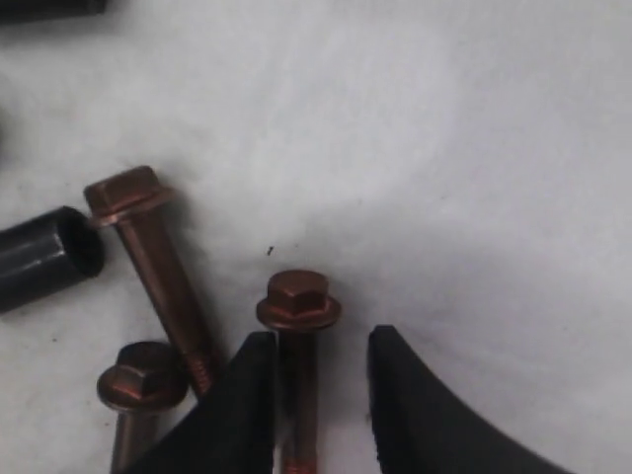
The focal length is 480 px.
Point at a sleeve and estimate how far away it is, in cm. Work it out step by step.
Location: (44, 257)
Endpoints: (28, 220), (57, 292)
Apparent span = √((57 - 28)² + (292 - 220)²) = 78 px
Physical span ≈ 1.6 cm
Distance = focal length × physical span / apparent span = 480 × 1.6 / 78 = 9.8 cm
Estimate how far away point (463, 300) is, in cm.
12.6
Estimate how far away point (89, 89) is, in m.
0.111
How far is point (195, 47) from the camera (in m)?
0.112
